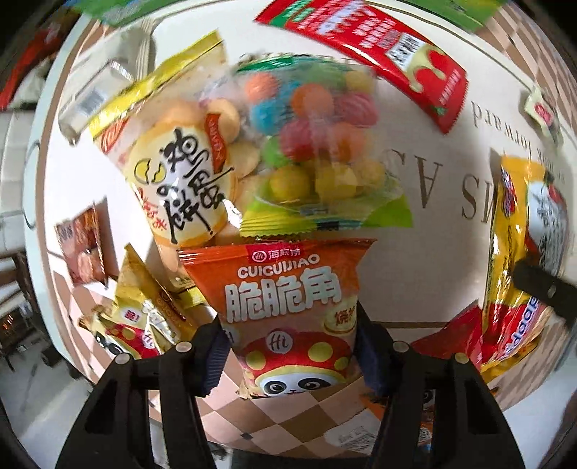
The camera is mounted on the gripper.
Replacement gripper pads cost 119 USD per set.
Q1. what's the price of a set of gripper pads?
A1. 119 USD

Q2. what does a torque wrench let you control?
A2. It lets you tighten a fastener to a specific torque.

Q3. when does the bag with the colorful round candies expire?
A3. Can't tell from the photo.

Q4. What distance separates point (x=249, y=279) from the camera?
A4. 86 millimetres.

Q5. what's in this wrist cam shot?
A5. Dark gripper fingers are positioned around an orange snack bag, with various other colorful snack packets and wrappers scattered on a tray with a checkered pattern.

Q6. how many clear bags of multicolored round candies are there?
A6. There is one.

